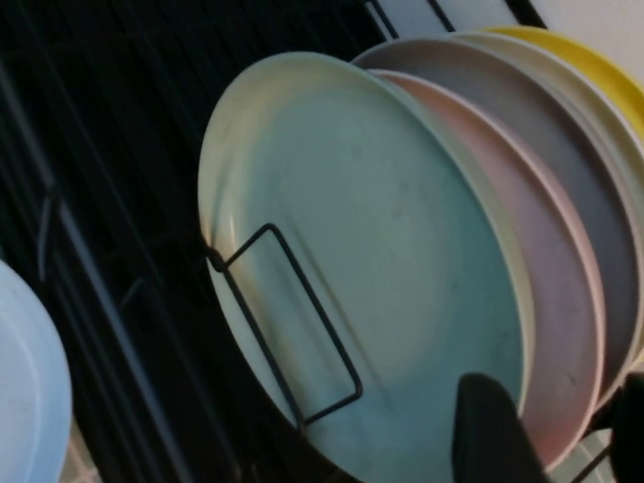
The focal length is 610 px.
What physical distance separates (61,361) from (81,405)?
2.5cm

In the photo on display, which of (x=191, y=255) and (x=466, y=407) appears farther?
(x=191, y=255)

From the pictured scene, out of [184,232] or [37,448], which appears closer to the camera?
[37,448]

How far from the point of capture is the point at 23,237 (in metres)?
0.321

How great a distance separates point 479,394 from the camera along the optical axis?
10.2 cm

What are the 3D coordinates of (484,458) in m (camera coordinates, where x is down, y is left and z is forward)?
(0.029, -0.023, 0.084)

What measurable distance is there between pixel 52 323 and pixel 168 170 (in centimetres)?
11.8

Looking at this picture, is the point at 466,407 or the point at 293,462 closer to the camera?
the point at 466,407

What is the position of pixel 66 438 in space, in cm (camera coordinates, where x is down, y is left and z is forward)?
(8.9, 11.6, 28.7)

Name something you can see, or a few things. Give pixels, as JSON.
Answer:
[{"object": "pale pink plate", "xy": [548, 303]}]

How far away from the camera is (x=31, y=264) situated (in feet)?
1.048

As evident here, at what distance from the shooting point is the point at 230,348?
35.1cm

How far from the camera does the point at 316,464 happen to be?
0.347 meters

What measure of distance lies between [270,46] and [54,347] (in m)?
0.273

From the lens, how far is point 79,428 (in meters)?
0.305

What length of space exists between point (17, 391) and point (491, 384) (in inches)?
10.19

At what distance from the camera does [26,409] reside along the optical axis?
11.49 inches

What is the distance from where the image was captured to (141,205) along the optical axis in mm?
361
